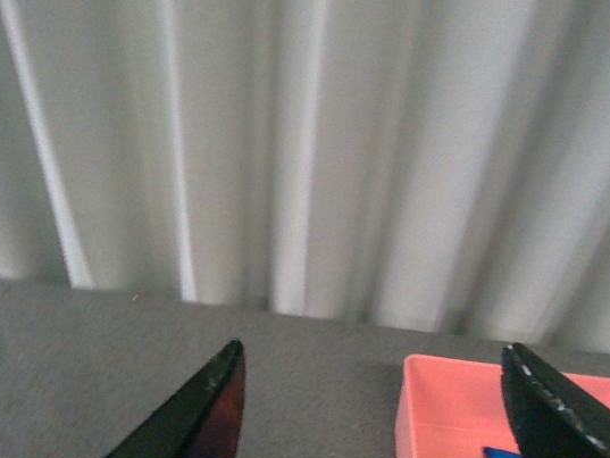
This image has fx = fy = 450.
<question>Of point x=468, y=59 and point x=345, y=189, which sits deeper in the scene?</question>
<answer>Point x=345, y=189</answer>
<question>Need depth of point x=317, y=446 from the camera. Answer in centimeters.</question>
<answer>47.8 cm</answer>
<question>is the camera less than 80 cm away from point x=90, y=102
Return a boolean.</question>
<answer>True</answer>
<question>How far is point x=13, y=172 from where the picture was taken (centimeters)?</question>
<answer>63.3 cm</answer>
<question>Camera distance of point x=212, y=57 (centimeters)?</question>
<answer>50.1 cm</answer>
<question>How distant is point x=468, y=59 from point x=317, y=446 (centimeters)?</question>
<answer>43.6 cm</answer>
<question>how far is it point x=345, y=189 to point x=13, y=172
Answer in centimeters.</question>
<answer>45.3 cm</answer>
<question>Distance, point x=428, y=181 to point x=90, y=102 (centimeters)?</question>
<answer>41.1 cm</answer>
